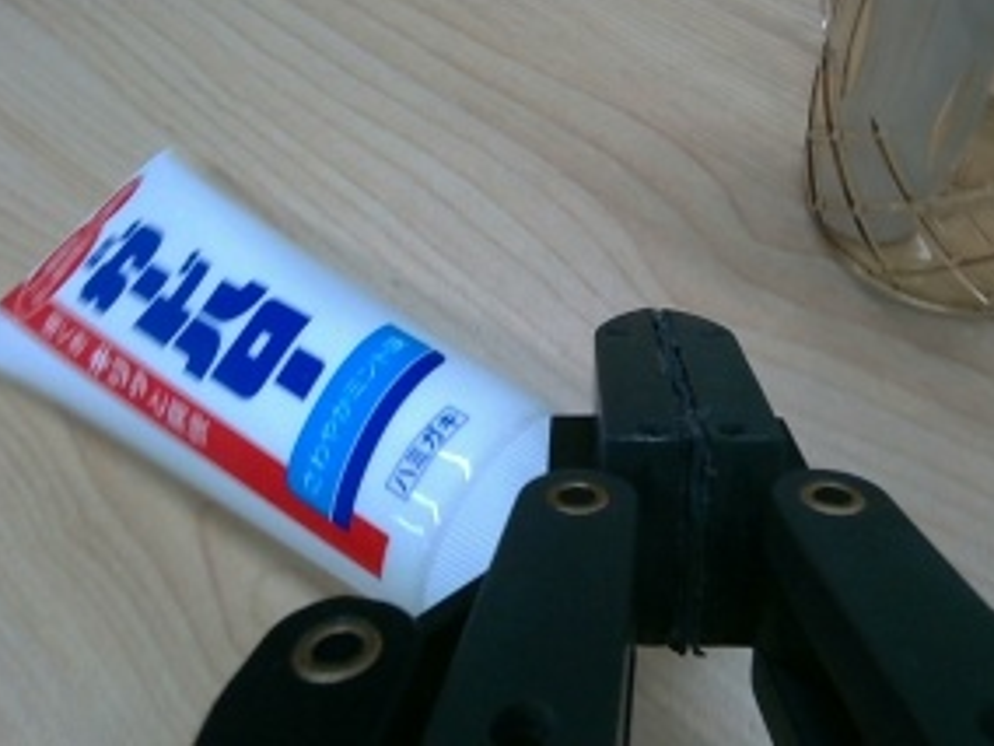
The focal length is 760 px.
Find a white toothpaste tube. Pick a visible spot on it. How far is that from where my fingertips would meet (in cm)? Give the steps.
Where the fingertips would meet: at (653, 369), depth ≈ 11.2 cm
White toothpaste tube: at (180, 327), depth ≈ 14.0 cm
Forward = object depth − fingertip depth = 14.0 − 11.2 = 2.8 cm
Right of the fingertips ≈ -8.5 cm
Down from the fingertips ≈ -0.6 cm
Distance = √(forward² + right² + down²) = √(2.8² + (-8.5)² + (-0.6)²) = 9.0 cm
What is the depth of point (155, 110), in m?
0.206
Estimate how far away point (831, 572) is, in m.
0.060
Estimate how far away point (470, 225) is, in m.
0.178
